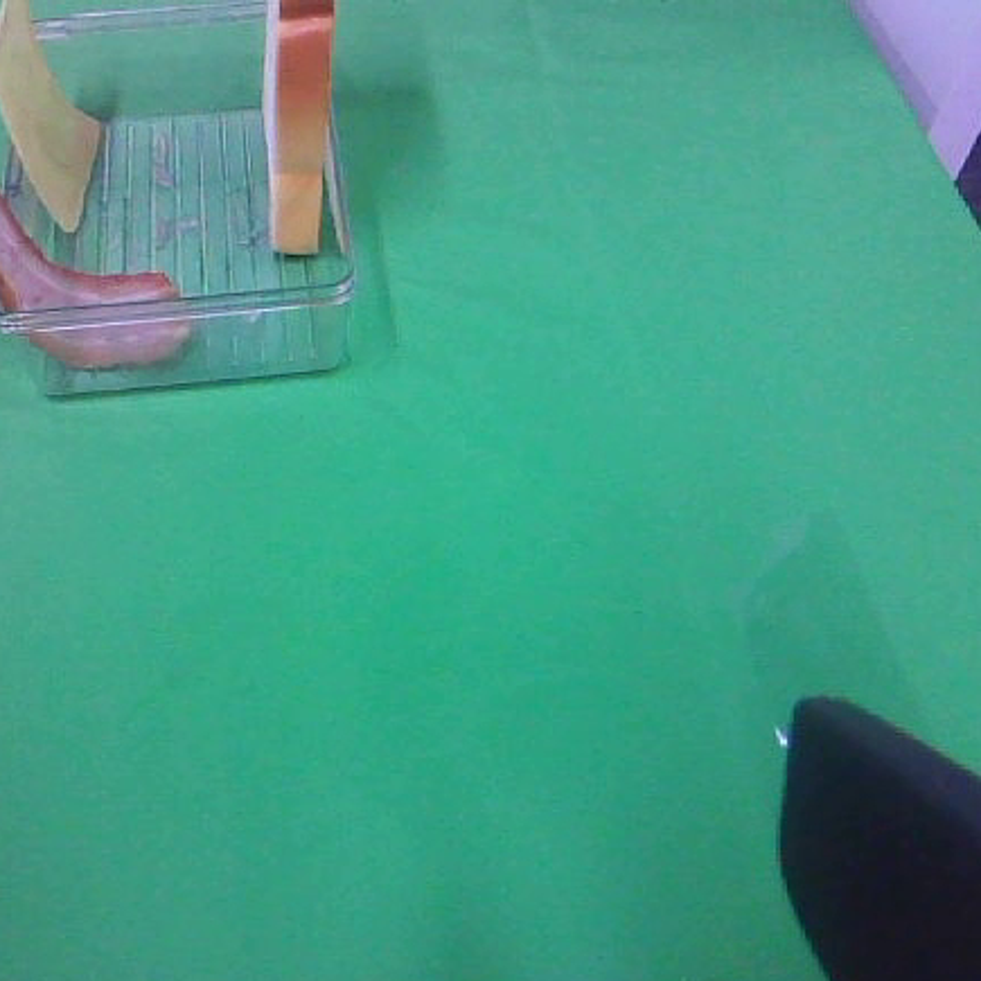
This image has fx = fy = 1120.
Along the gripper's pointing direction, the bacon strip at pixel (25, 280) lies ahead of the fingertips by 32.1 centimetres.
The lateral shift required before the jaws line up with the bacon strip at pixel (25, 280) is 11.4 centimetres to the left.
